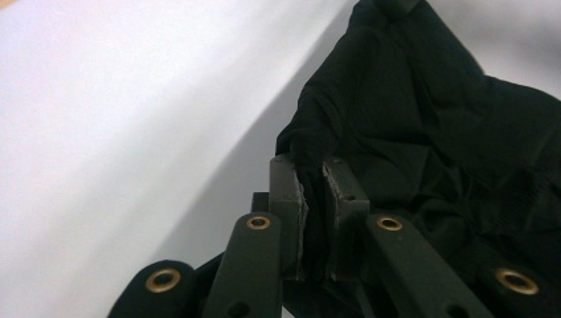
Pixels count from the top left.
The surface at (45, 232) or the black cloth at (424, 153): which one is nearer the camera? Closer: the surface at (45, 232)
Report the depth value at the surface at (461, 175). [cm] 19.4 cm.
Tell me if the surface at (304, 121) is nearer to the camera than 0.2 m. Yes
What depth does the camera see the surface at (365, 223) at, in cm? I'd estimate 7.3 cm.
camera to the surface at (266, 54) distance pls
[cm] Depth: 21.9 cm.
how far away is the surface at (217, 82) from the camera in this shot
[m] About 0.202 m from the camera.
